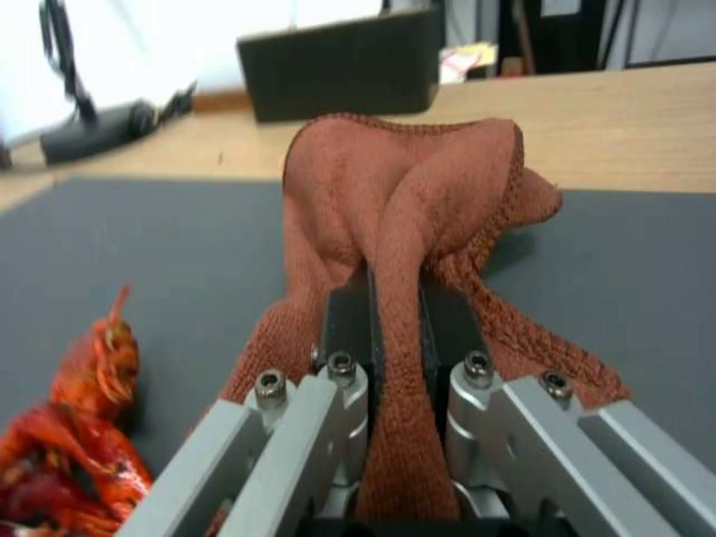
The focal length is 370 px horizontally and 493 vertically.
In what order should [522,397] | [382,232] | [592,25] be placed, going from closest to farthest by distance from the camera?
[522,397] < [382,232] < [592,25]

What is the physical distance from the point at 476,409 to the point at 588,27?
94.90 inches

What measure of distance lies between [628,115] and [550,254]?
206 millimetres

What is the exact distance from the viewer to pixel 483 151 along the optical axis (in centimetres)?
15.3

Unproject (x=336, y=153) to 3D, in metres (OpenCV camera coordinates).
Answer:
(-0.009, -0.036, 0.152)

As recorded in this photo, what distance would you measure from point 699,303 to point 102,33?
85.7 centimetres

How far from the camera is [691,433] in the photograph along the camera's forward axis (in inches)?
4.83

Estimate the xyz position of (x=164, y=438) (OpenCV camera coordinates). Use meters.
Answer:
(-0.083, 0.055, 0.155)

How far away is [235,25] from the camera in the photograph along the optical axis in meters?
0.546

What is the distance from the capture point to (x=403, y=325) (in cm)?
10.2

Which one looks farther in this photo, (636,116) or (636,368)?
(636,116)

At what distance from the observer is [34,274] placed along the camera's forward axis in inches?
11.12

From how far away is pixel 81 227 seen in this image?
334 mm

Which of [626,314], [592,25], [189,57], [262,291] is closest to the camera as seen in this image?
[626,314]

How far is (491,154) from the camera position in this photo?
155 mm

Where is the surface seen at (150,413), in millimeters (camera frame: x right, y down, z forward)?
(-96, 50, 166)

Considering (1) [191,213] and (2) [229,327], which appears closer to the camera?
(2) [229,327]

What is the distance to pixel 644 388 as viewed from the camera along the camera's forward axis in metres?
0.137

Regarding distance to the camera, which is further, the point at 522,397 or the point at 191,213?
the point at 191,213

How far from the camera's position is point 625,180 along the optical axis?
0.246 meters

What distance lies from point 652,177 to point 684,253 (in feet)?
0.250

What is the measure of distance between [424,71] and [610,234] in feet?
0.813

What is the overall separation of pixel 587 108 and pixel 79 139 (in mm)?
619
